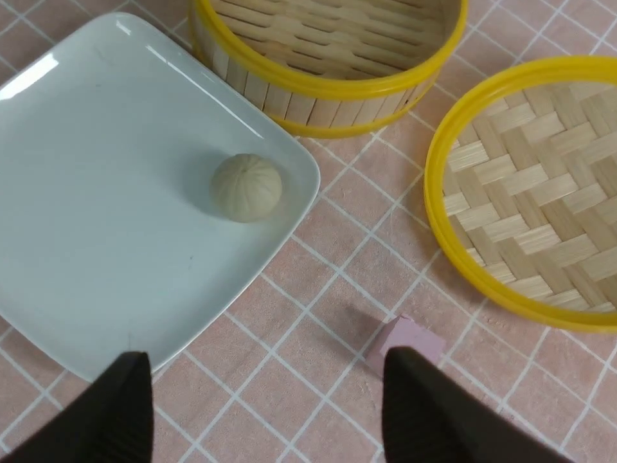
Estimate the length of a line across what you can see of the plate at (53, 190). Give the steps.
Physical size ≈ 24.4 cm
Edges: (4, 84), (226, 306)
Size in pixels = √((226 - 4)² + (306 - 84)²) = 314 px
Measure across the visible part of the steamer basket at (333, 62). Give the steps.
Physical size ≈ 17.6 cm
Edges: (211, 68), (439, 68)
Size in pixels = 439 - 211 = 228 px
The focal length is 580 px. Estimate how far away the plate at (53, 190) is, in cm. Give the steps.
Depth = focal length · physical size / size in pixels = 580 · 24.4 / 314 = 45.1 cm
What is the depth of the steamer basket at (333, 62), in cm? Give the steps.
Depth = focal length · physical size / size in pixels = 580 · 17.6 / 228 = 44.8 cm
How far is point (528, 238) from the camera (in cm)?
45.0
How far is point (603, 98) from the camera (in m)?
0.459
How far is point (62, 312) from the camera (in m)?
0.402
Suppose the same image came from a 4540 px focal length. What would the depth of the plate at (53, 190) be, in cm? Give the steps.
Depth = focal length · physical size / size in pixels = 4540 · 24.4 / 314 = 352.8 cm
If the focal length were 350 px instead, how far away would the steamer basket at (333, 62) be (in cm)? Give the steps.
Depth = focal length · physical size / size in pixels = 350 · 17.6 / 228 = 27.0 cm
